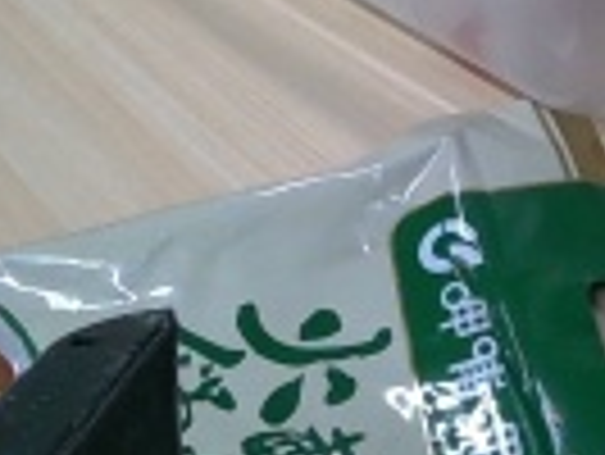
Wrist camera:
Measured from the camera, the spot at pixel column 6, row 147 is 0.26 metres away.
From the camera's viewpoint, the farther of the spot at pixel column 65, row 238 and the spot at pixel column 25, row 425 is the spot at pixel column 65, row 238.
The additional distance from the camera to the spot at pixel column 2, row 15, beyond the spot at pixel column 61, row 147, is 0.04 metres.
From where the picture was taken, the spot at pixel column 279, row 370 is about 0.18 metres away.
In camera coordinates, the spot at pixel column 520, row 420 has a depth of 0.16 metres.
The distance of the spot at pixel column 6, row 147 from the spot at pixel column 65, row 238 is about 0.07 metres.
